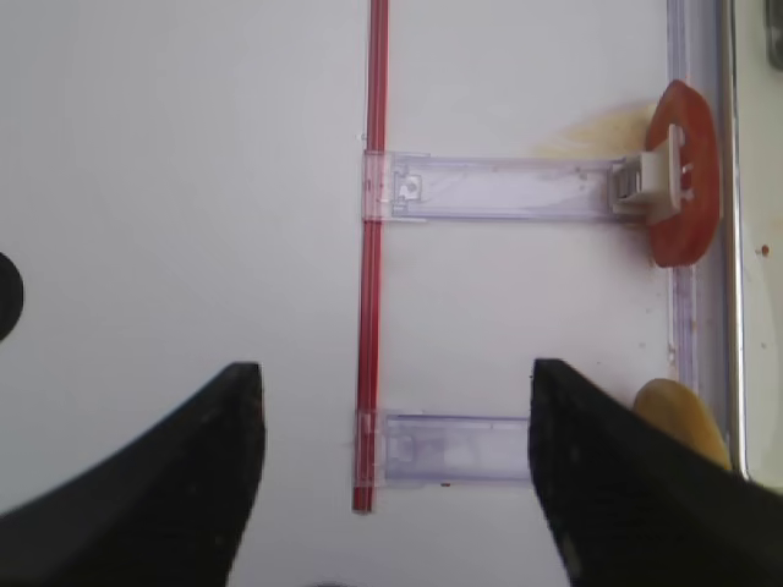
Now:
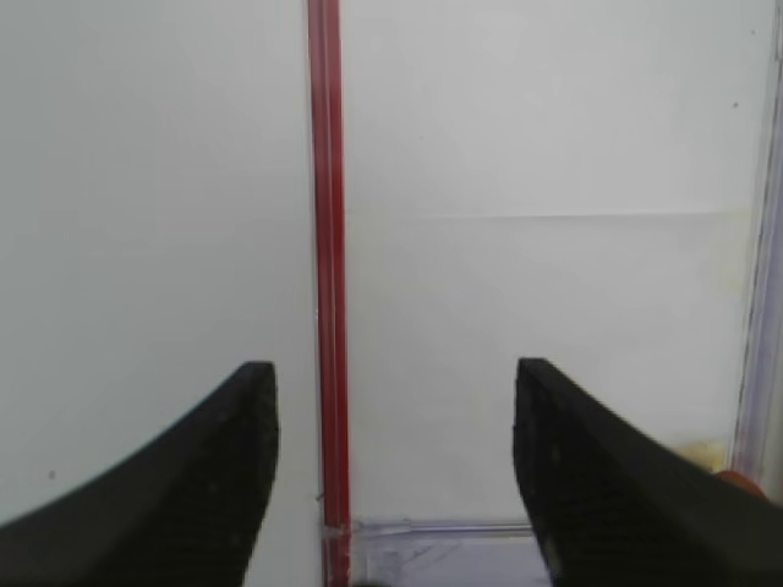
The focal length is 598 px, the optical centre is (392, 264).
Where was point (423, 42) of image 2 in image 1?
out of view
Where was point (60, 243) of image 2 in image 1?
out of view
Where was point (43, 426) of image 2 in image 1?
[180, 72]
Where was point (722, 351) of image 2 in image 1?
[654, 34]
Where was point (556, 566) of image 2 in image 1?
on the gripper
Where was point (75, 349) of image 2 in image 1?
[211, 19]
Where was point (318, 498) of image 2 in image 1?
[363, 137]
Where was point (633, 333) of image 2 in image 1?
[589, 19]
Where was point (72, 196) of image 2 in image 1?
out of view
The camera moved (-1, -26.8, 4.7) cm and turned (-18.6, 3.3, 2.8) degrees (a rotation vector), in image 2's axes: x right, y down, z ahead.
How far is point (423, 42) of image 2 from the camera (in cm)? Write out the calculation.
Same point in image 1: out of view, so can't triangulate
Depth ≈ 20.6 cm
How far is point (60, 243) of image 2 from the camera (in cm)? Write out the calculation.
Same point in image 1: out of view, so can't triangulate
Depth ≈ 22.0 cm
